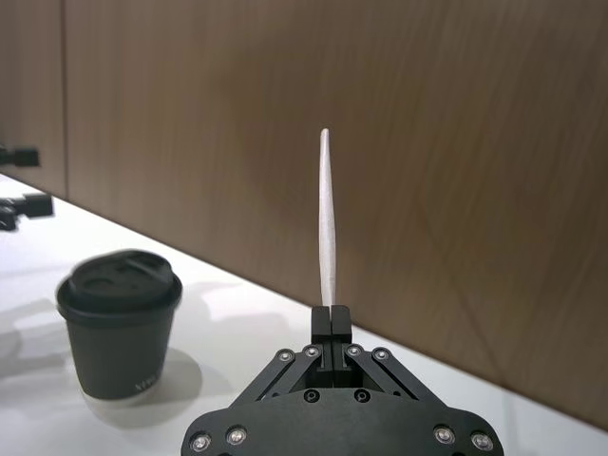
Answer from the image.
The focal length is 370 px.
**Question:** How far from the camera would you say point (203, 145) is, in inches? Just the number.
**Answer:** 20.1

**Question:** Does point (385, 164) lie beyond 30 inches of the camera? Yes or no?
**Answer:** No

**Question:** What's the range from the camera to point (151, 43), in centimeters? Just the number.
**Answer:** 50.3

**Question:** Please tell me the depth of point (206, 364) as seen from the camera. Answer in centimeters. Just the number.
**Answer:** 36.4

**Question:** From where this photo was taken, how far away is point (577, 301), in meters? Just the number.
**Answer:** 0.365

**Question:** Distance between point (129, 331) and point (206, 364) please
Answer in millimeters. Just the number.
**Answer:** 123

